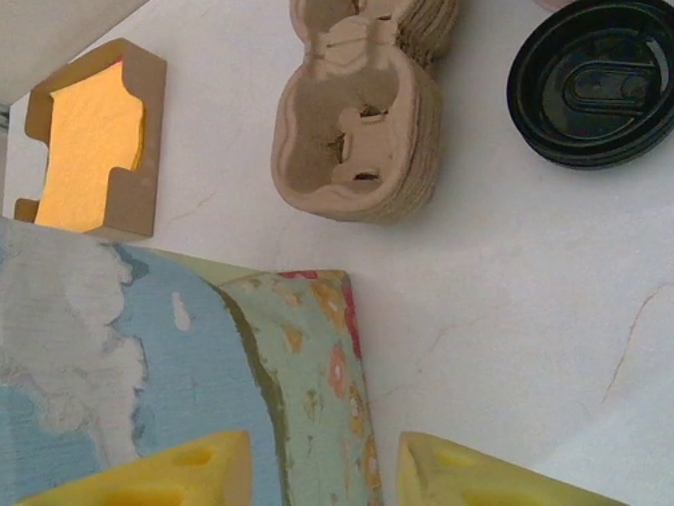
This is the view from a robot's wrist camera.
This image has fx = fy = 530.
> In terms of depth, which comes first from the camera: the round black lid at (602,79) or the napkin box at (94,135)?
Going with the round black lid.
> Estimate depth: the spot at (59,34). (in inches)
Estimated at 28.3 in.
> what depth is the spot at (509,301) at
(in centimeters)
33.5 cm.
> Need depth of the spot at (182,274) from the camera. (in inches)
Looks like 10.7 in.
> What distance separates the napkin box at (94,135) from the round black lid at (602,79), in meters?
Roughly 0.535 m in a straight line.
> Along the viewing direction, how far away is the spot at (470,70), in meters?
Roughly 0.376 m from the viewpoint.
